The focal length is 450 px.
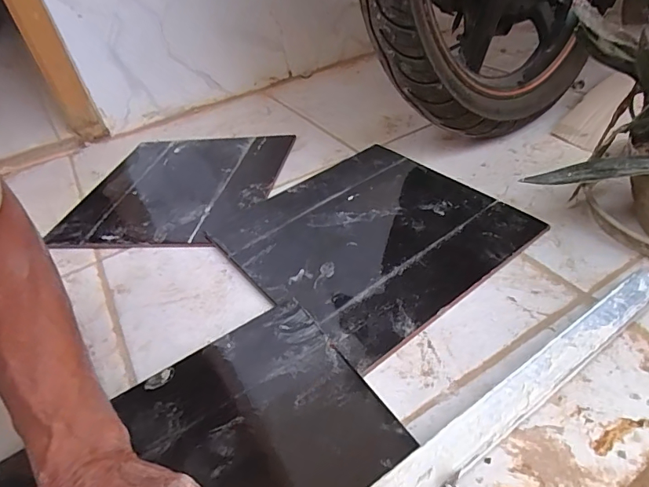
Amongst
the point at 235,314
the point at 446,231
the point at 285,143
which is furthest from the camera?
the point at 285,143

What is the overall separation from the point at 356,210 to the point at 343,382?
0.248 meters

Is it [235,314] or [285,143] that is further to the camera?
[285,143]

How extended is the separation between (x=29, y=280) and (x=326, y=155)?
0.481 metres

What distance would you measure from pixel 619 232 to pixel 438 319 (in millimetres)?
221

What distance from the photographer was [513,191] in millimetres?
576

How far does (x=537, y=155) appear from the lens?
64.1 cm

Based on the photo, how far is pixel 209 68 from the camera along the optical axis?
934 mm

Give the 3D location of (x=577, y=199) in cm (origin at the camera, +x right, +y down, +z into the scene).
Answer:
(31.3, -5.3, 54.1)

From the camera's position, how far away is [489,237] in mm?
502

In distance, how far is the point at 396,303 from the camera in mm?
444

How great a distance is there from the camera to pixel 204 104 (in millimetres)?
943

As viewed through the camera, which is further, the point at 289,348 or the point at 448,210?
the point at 448,210

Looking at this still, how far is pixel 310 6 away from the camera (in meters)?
0.965

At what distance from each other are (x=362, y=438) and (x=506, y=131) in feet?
1.731

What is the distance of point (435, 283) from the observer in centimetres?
45.7

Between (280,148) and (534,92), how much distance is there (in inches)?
16.18

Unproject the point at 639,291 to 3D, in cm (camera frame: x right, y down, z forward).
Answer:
(28.3, 4.3, 39.1)

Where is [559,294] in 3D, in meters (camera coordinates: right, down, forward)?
(0.234, 0.050, 0.436)

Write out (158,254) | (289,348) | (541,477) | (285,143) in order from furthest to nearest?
(285,143)
(158,254)
(289,348)
(541,477)

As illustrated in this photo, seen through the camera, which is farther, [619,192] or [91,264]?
[91,264]

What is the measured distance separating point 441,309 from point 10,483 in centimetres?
38.1

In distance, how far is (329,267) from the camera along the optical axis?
496 mm
